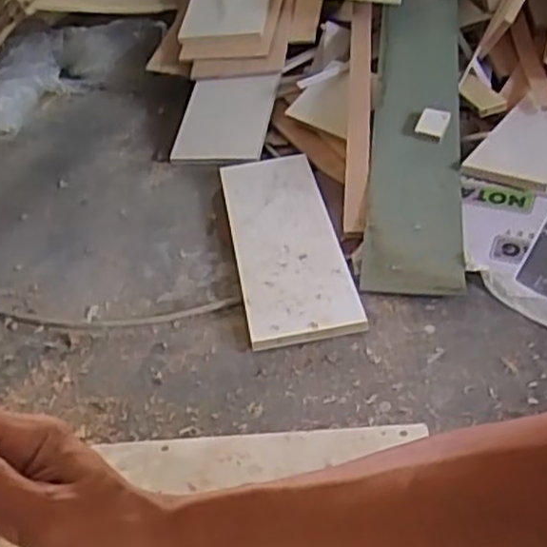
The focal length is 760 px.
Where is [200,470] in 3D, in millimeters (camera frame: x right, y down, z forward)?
(-63, 171, 668)

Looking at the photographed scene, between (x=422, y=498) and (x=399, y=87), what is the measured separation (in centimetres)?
116.6

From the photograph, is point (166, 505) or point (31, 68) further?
point (31, 68)

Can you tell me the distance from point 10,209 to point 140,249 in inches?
12.78

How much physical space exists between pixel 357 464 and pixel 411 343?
0.659 m

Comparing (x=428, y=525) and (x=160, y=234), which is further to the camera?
(x=160, y=234)

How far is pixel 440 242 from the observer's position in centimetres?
117.6

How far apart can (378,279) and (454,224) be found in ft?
0.546

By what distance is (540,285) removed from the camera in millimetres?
1109

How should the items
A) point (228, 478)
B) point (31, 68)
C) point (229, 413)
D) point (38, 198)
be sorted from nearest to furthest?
point (228, 478) < point (229, 413) < point (38, 198) < point (31, 68)

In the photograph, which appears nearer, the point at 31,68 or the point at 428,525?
the point at 428,525

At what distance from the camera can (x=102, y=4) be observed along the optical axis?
63.63 inches

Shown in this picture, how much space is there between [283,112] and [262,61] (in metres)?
0.148

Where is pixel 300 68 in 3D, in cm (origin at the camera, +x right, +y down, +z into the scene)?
(5.6, -42.7, 157.6)

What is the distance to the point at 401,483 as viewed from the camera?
396 mm

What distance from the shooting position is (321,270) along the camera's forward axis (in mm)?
1158

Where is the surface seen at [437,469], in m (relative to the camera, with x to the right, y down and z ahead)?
(0.085, 0.102, 0.396)

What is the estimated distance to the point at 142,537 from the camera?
0.374 meters

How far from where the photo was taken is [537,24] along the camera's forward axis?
1483mm

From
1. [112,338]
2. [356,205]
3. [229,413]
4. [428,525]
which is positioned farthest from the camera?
[356,205]

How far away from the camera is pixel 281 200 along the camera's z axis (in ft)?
4.329

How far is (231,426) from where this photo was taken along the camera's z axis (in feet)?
3.230

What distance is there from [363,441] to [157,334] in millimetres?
520
